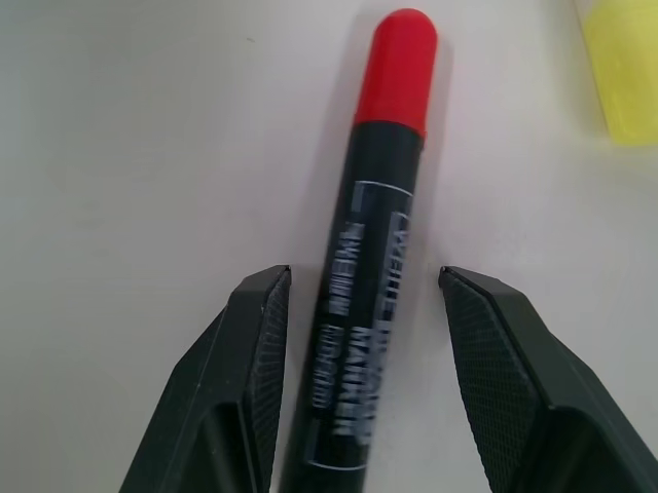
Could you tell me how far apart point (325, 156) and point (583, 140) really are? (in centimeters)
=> 7 cm
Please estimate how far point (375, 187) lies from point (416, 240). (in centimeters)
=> 2 cm
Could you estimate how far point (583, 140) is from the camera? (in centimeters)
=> 11 cm
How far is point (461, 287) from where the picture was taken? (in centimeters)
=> 9 cm
